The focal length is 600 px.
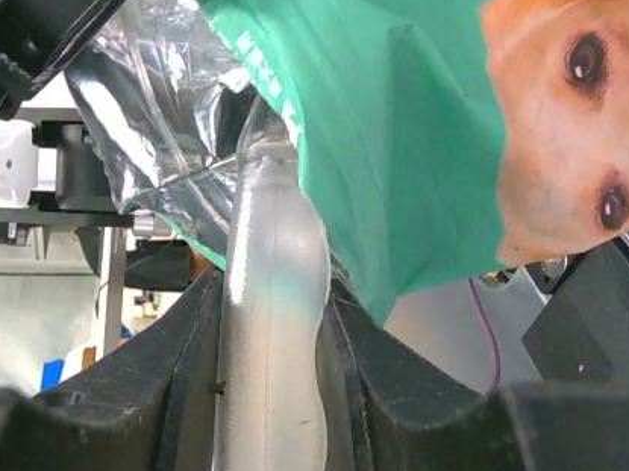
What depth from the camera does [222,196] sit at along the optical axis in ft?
0.529

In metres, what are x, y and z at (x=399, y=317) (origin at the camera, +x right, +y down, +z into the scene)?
(0.107, 0.104, 0.775)

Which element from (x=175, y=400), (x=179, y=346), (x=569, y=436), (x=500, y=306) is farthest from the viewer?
(x=500, y=306)

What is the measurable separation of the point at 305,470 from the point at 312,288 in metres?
0.035

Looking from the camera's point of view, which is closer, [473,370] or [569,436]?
[569,436]

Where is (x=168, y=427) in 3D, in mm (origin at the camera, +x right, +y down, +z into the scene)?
(-16, 21, 66)

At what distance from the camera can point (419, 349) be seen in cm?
72.0

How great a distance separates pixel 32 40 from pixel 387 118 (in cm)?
11.8

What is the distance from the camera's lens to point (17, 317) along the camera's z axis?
2.963 metres

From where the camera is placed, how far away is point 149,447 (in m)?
0.056

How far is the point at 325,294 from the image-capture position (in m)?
0.125

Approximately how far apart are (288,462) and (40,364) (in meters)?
3.117

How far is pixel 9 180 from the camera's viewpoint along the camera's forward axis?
41.2 centimetres

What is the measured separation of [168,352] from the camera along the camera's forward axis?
0.297 ft

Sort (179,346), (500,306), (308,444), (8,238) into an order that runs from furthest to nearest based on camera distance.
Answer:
(8,238) → (500,306) → (308,444) → (179,346)

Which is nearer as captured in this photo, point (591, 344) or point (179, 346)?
point (179, 346)

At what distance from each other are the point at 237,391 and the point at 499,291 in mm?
505

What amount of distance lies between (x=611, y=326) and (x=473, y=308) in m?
0.177

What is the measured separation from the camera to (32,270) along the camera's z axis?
3095 millimetres

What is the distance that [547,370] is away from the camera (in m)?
0.512

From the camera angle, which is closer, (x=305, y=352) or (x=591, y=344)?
(x=305, y=352)

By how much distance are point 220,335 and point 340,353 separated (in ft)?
0.114

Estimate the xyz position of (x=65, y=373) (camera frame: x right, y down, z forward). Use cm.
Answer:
(-111.1, 61.5, 263.0)
